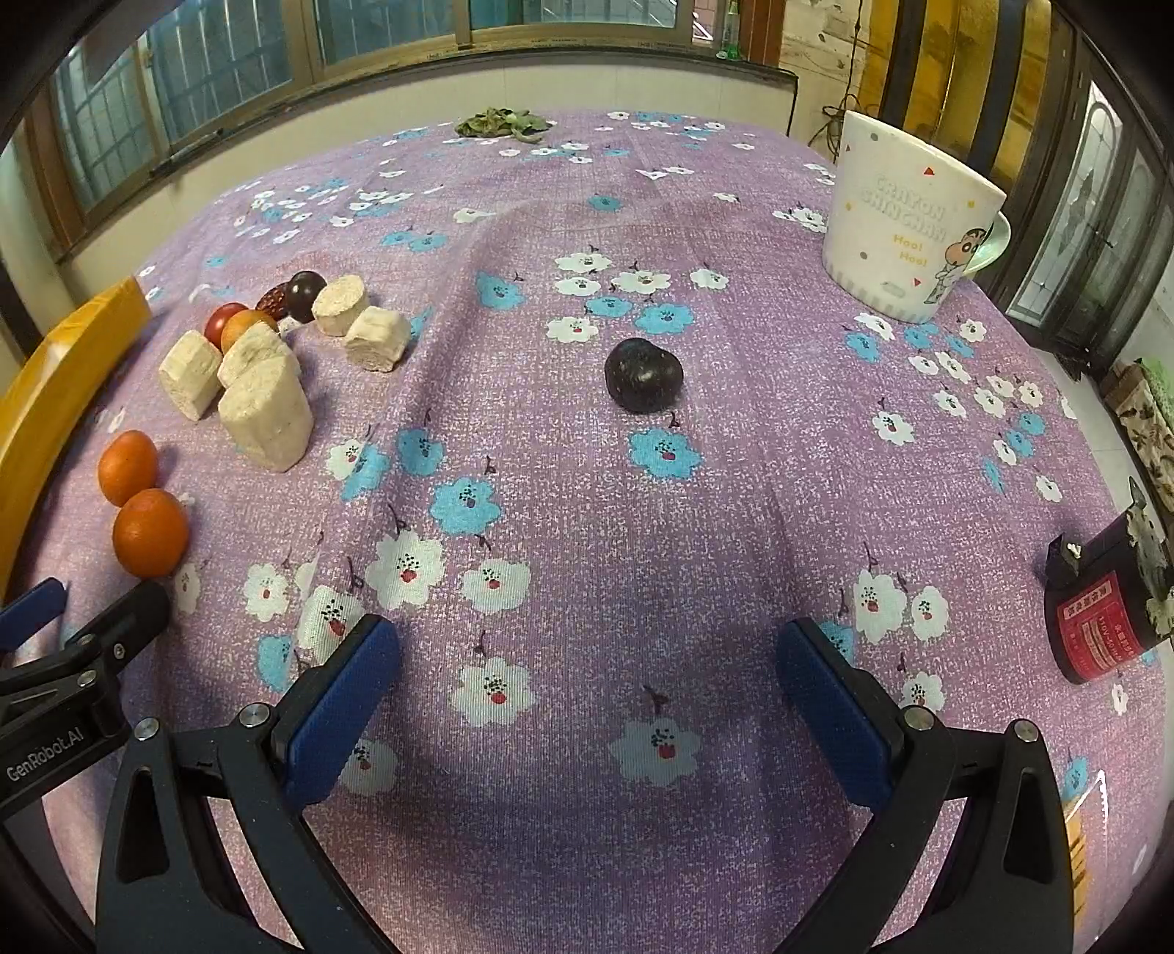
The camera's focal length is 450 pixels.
Before the grasp: does the lone dark plum fit within a 0.05 meters grip aperture?
a: Yes
b: No
a: Yes
What's the depth of the lone dark plum in this frame?
a: 0.14 meters
b: 0.25 meters
c: 0.04 meters
d: 0.08 meters
a: 0.14 meters
The white cartoon mug located at (905, 228) and the lone dark plum located at (643, 374): distance?
a: 0.17 meters
b: 0.09 meters
c: 0.31 meters
a: 0.17 meters
